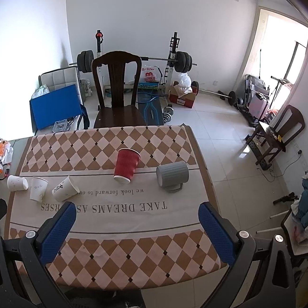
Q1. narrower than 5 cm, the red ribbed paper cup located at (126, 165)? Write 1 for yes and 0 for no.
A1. 0

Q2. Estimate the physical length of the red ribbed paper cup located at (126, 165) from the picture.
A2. 12.8 cm

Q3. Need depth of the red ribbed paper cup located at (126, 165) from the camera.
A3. 52.9 cm

